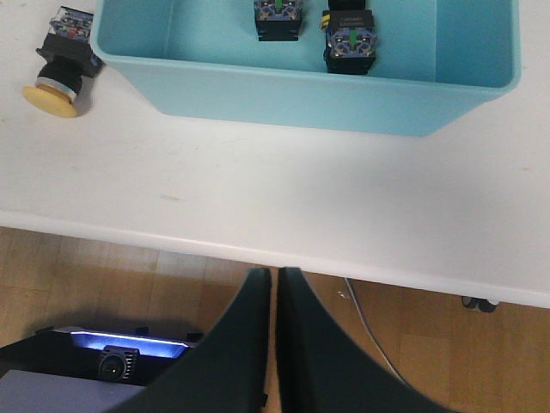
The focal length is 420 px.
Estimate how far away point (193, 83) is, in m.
0.266
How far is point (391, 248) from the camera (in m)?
0.329
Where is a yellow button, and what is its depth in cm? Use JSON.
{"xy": [46, 98], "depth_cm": 31.6}
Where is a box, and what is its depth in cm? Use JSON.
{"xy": [428, 64], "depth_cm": 34.6}
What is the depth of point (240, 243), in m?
0.329
